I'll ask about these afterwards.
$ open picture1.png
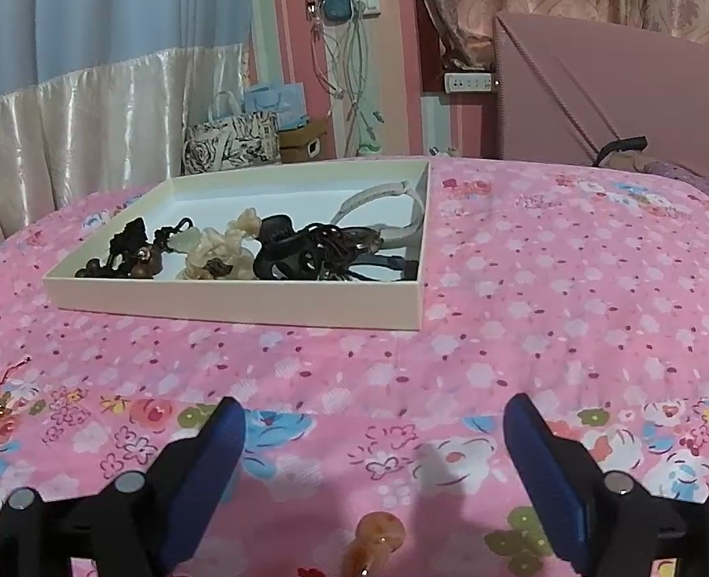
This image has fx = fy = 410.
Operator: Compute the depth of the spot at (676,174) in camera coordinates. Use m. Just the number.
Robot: 0.770
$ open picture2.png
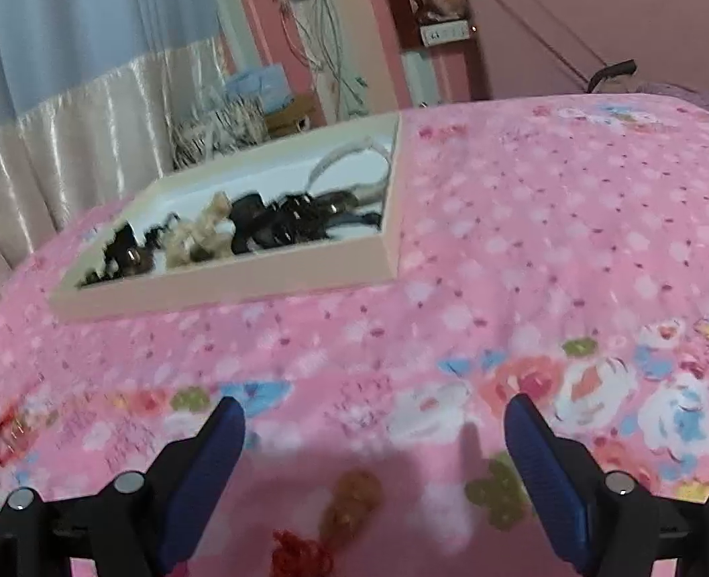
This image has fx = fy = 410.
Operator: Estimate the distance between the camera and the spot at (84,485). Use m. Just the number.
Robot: 0.170
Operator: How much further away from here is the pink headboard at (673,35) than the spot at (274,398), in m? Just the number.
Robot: 0.599
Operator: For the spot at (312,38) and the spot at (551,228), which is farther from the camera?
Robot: spot at (312,38)
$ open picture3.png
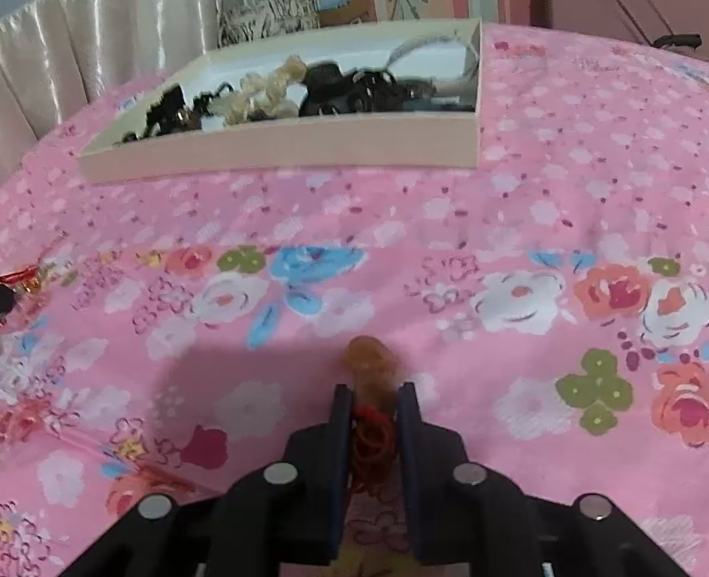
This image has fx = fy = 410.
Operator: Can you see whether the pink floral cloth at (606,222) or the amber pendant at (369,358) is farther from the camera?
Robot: pink floral cloth
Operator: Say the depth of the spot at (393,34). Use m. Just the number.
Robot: 0.367
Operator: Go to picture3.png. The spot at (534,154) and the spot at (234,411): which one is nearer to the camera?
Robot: spot at (234,411)
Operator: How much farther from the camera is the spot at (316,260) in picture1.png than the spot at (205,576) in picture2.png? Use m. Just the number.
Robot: 0.148
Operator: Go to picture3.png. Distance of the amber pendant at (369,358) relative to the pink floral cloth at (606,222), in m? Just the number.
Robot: 0.129
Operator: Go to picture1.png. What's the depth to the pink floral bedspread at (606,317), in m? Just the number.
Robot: 0.222
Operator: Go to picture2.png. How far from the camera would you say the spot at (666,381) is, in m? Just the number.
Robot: 0.131
